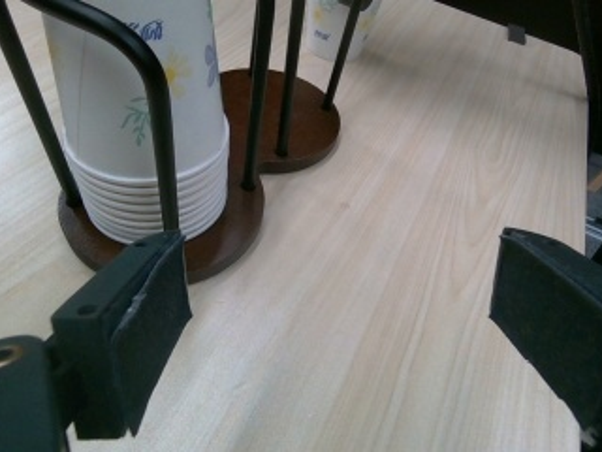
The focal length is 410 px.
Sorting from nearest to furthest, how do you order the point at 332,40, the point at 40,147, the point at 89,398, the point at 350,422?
the point at 89,398 → the point at 350,422 → the point at 40,147 → the point at 332,40

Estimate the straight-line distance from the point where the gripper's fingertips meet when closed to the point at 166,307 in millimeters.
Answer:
48

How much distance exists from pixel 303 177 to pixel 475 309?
128 mm

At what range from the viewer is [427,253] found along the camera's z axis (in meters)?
0.241

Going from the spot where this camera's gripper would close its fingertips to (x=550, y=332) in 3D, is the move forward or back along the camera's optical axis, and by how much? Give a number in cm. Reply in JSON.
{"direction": "back", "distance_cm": 3.5}

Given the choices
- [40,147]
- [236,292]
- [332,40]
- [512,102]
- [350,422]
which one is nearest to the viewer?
[350,422]

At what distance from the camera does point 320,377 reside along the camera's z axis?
7.22 inches

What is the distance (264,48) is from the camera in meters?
0.171

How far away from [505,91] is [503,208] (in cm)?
16.8

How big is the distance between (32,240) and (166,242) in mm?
154

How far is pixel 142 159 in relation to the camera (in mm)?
158

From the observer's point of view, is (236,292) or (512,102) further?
(512,102)

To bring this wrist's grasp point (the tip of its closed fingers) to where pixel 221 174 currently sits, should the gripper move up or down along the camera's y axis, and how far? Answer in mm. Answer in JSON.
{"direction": "up", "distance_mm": 31}

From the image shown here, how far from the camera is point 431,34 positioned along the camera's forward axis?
442mm

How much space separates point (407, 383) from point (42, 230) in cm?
19.6

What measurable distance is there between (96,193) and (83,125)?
33 mm

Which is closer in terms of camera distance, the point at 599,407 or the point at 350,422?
the point at 599,407

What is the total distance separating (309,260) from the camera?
0.733 feet

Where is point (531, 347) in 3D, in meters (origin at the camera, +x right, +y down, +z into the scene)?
(0.047, 0.025, 0.083)

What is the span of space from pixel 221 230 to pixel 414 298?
110 millimetres

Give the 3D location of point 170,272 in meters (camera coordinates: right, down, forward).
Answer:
(-0.028, 0.010, 0.088)

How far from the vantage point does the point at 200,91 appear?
154 mm

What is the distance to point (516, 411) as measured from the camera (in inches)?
7.43

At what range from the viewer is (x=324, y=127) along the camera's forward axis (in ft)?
0.936

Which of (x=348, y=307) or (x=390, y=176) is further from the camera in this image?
(x=390, y=176)

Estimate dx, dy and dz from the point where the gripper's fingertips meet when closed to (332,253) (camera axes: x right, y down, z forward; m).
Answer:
(0.007, 0.009, 0.117)

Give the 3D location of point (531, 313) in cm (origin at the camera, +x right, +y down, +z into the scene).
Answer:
(4.7, 1.8, 8.3)
